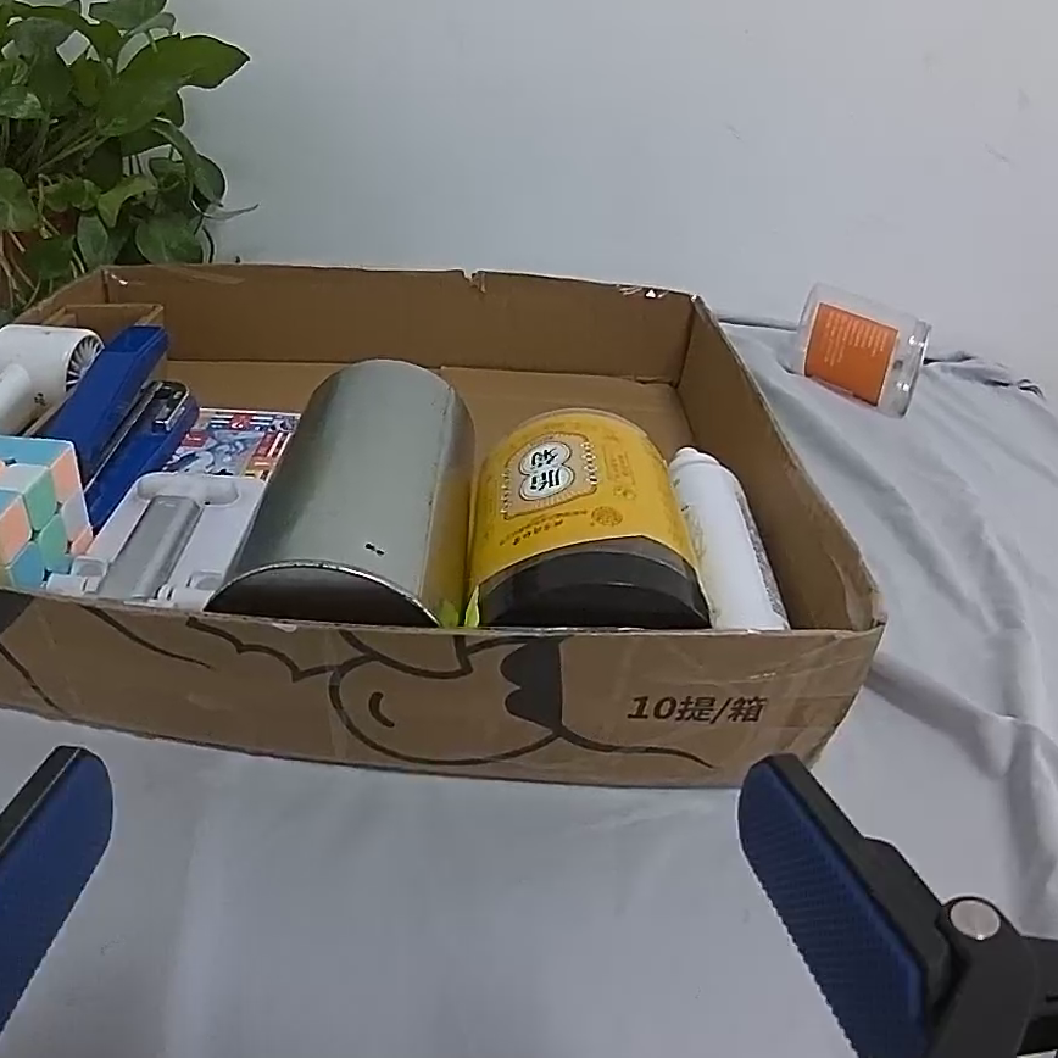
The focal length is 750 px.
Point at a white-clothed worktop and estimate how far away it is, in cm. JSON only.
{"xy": [418, 1030], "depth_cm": 18.4}
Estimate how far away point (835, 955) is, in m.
0.07
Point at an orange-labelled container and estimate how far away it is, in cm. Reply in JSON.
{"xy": [863, 347], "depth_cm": 53.4}
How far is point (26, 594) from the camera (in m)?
0.23
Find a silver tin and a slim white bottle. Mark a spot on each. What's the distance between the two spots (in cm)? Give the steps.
Silver tin: pixel (351, 494), depth ≈ 26.1 cm
Slim white bottle: pixel (717, 530), depth ≈ 29.6 cm
Gap in the image plane ≈ 14.8 cm
Depth gap = 29.6 − 26.1 = 3.5 cm
Distance = √(gap in the image plane² + depth gap²) = √(14.8² + 3.5²) = 15.2 cm
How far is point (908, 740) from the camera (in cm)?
26.5
